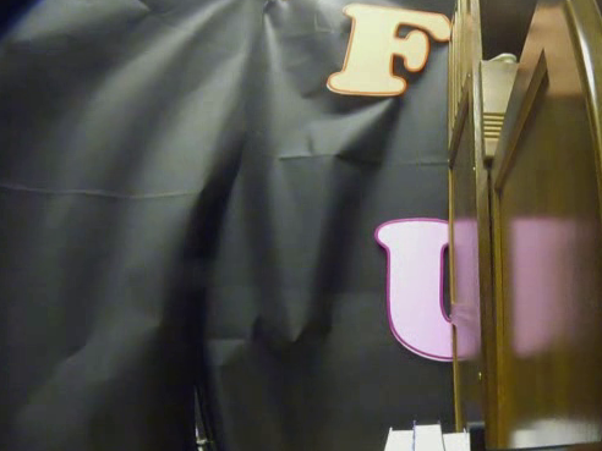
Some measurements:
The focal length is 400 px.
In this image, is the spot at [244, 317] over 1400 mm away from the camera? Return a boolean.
false

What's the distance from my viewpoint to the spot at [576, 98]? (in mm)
124 mm

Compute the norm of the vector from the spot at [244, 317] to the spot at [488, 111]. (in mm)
466 mm

